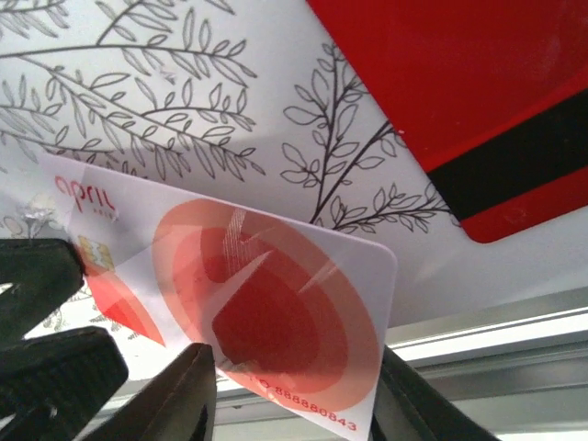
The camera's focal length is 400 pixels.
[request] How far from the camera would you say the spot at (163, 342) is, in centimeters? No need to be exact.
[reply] 11 cm
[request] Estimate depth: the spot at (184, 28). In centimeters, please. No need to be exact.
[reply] 7 cm
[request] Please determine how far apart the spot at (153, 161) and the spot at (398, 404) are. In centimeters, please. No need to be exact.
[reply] 7 cm
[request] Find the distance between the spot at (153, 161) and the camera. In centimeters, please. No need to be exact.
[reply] 8 cm
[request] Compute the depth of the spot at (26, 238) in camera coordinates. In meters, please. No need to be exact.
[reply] 0.10 m
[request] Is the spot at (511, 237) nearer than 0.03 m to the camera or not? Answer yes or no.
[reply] no
